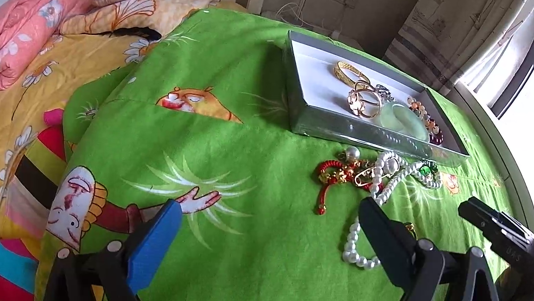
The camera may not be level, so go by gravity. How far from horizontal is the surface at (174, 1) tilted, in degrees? 26°
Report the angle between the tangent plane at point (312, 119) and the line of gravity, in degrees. 0°
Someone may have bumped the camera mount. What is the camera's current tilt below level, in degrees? 50°
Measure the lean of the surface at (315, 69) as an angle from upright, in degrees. 89°
